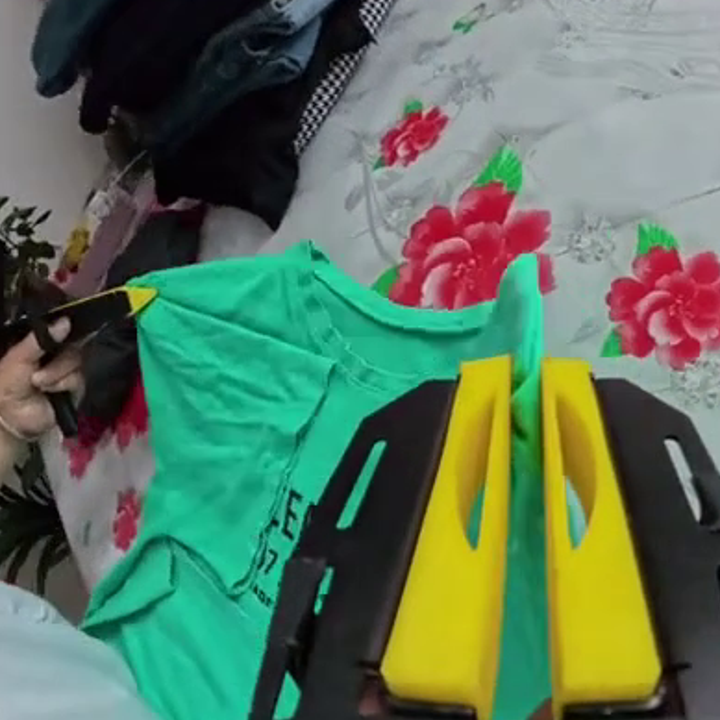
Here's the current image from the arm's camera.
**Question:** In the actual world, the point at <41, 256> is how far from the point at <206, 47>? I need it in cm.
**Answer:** 54.7

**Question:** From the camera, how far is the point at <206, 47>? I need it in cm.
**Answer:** 53.5

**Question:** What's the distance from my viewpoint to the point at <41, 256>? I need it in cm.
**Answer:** 87.3

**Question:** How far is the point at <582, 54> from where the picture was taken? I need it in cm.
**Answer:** 36.2

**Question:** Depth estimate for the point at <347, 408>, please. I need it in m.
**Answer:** 0.391

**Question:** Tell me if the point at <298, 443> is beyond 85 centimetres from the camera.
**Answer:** no

